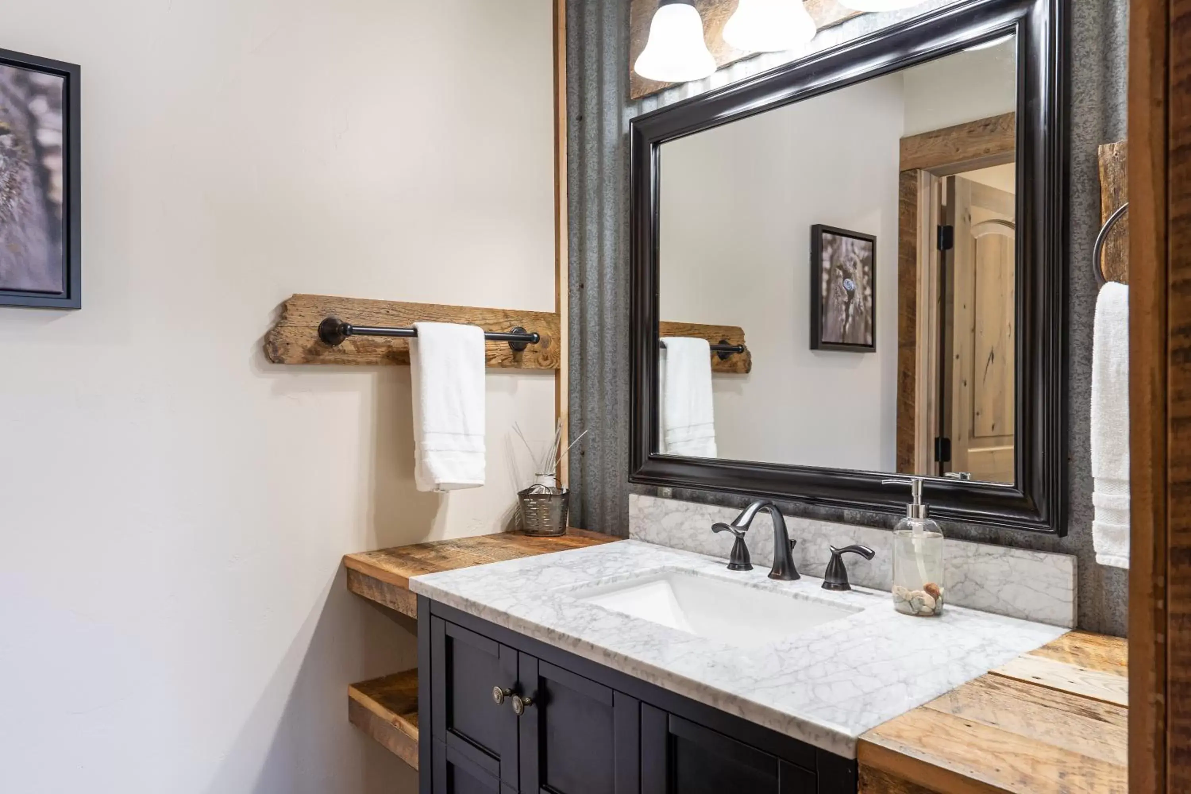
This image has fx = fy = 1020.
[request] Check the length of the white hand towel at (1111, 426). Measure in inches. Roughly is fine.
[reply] Best guess, 14 in.
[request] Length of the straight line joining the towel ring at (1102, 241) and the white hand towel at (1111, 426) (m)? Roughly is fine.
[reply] The distance is about 0.24 m.
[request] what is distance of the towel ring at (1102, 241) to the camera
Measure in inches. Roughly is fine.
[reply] About 51 in.
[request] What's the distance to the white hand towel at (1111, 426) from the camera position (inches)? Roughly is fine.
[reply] Around 49 in.
